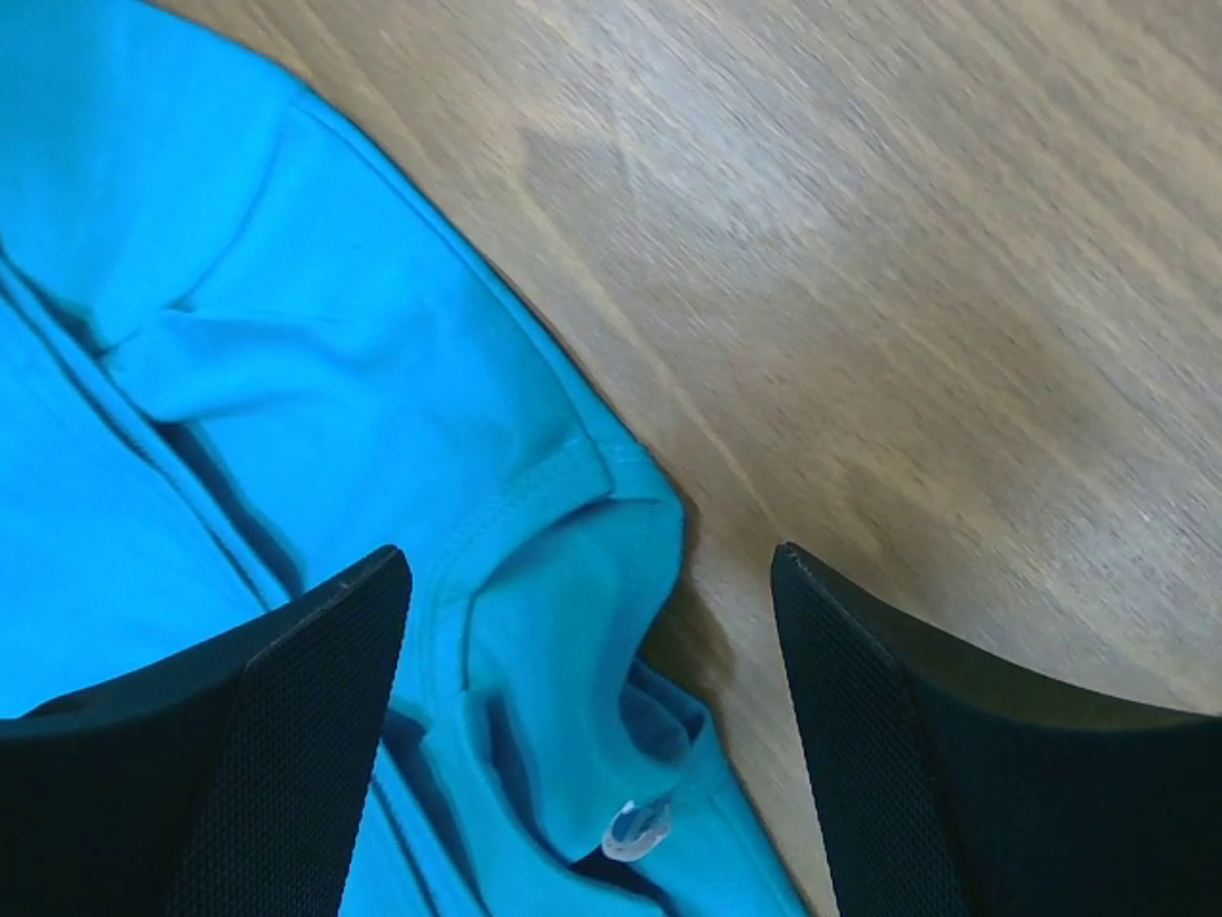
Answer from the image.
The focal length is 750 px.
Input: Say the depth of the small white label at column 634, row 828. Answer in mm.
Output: 179 mm
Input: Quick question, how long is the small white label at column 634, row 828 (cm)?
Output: 2.0 cm
